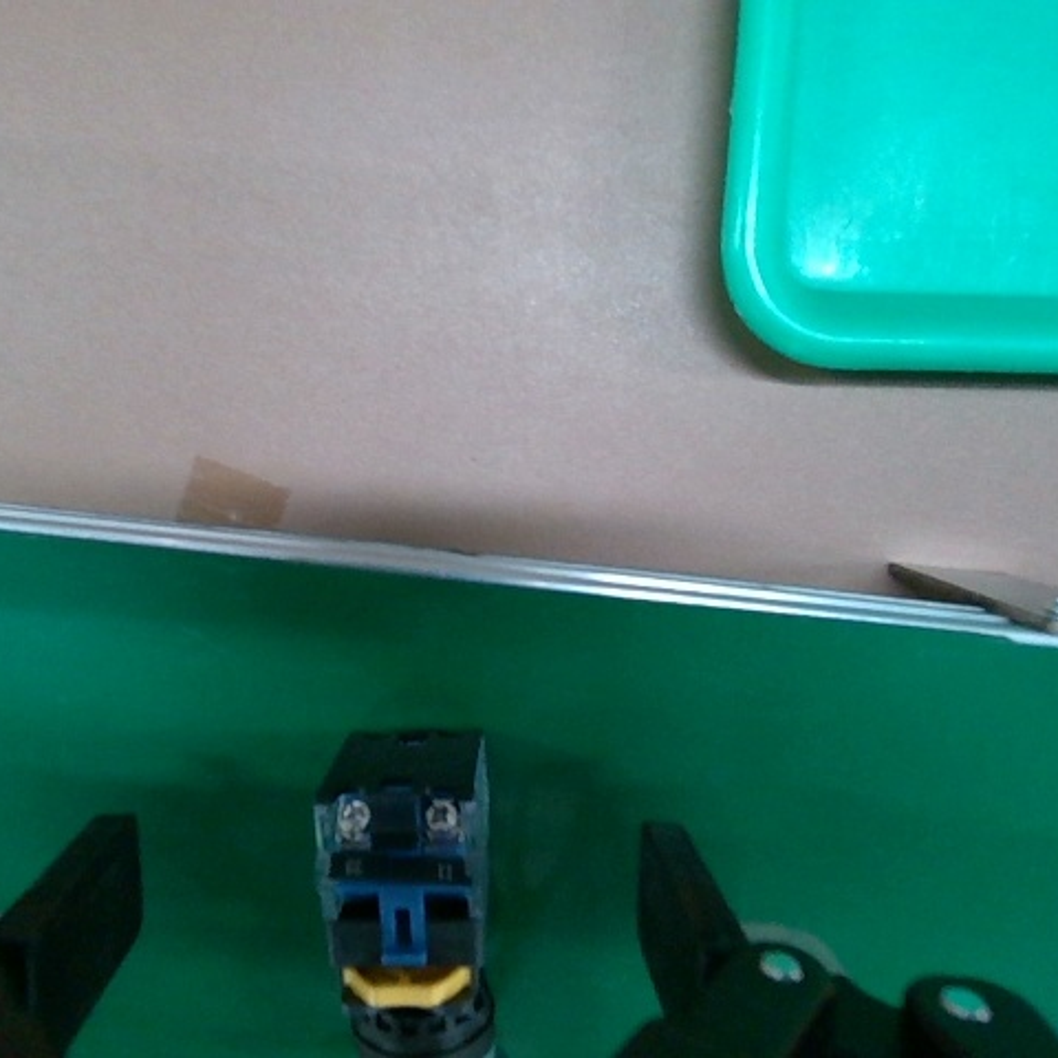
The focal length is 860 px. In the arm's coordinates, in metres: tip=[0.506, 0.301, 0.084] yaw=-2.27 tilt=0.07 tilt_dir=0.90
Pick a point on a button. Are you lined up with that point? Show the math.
Button: at (400, 880)
Where the gripper would land: (396, 843)
Gap right in the picture ≈ 0.003 m
Gap up in the picture ≈ 0.003 m
Picture right, in the arm's axes = (cos(yaw), sin(yaw)) = (cos(-2.27), sin(-2.27)) = (-0.644, -0.765)
Picture up, in the arm's axes = (-sin(yaw), cos(yaw)) = (0.765, -0.644)
Move = gap right × picture right + gap up × picture up = 0.003 × (-0.644, -0.765) + 0.003 × (0.765, -0.644) = (0.000, -0.004) m
Goal = tip + move = (0.506, 0.301) + (0.000, -0.004) = (0.506, 0.297) m
Distance to move = √(0.000² + (-0.004)²) = 0.004 m
Lined up (within 0.02 m)? 0.004 < 0.02, so yes
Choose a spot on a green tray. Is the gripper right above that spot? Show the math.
Green tray: at (944, 199)
Where the gripper would land: (396, 843)
Gap right in the picture ≈ 0.138 m
Gap up in the picture ≈ 0.138 m
Picture right, in the arm's axes = (cos(yaw), sin(yaw)) = (cos(-2.27), sin(-2.27)) = (-0.644, -0.765)
Picture up, in the arm's axes = (-sin(yaw), cos(yaw)) = (0.765, -0.644)
Move = gap right × picture right + gap up × picture up = 0.138 × (-0.644, -0.765) + 0.138 × (0.765, -0.644) = (0.017, -0.194) m
Goal = tip + move = (0.506, 0.301) + (0.017, -0.194) = (0.523, 0.107) m
Distance to move = √(0.017² + (-0.194)²) = 0.195 m
Lined up (within 0.02 m)? 0.195 ≥ 0.02, so no
